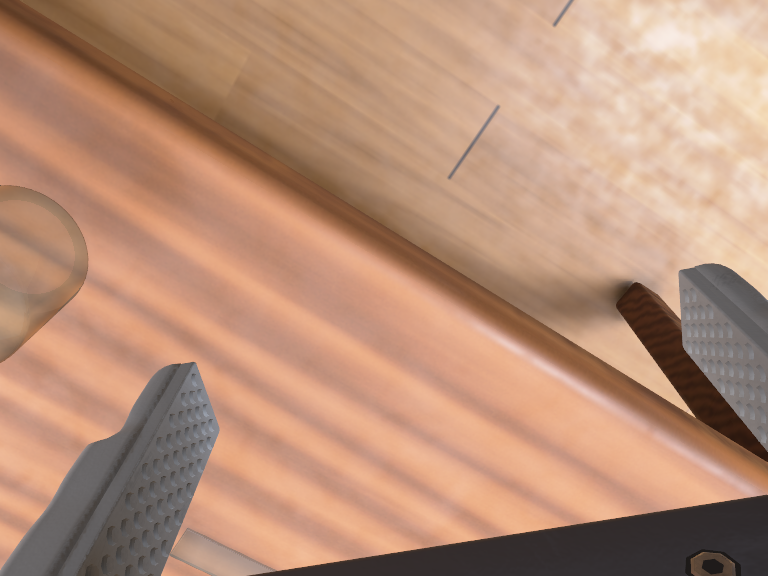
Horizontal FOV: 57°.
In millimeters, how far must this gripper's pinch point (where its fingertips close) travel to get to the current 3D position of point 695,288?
57

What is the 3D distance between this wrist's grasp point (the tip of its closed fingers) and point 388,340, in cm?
21.2

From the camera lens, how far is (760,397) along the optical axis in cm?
12.0

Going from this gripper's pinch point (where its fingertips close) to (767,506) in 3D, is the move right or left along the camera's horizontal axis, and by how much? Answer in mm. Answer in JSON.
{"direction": "right", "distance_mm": 26}

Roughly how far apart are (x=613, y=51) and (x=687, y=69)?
0.120m

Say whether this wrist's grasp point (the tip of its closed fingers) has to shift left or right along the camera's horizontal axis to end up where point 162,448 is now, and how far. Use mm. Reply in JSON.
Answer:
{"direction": "left", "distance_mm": 56}

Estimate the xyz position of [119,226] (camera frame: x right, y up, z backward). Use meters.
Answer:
(-0.133, 0.031, -0.352)

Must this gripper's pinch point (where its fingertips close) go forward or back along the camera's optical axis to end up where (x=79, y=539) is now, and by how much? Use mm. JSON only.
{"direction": "back", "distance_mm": 52}

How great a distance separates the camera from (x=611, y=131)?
1.120 meters

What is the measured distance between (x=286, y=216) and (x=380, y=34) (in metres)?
0.802

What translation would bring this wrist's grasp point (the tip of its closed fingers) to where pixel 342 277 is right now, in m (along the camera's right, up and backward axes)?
(-0.034, 0.021, -0.198)

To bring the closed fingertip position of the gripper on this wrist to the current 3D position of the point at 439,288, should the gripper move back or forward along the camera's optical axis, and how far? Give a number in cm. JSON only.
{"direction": "forward", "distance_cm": 20.4}

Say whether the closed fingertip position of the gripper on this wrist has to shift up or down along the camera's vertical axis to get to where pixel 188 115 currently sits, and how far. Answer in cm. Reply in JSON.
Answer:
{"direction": "up", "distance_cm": 10.1}

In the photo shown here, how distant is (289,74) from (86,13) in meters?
0.316

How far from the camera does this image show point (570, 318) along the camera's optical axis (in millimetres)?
1246

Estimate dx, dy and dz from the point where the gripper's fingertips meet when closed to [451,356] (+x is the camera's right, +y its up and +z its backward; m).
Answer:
(0.024, -0.022, -0.215)

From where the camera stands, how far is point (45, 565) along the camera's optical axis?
105mm

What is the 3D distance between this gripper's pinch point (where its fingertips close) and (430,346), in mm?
213

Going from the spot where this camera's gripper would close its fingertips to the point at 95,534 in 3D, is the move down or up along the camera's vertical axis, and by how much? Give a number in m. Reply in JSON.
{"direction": "down", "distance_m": 0.024}

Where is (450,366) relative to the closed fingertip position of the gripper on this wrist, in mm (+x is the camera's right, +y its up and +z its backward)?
(24, -27, -217)
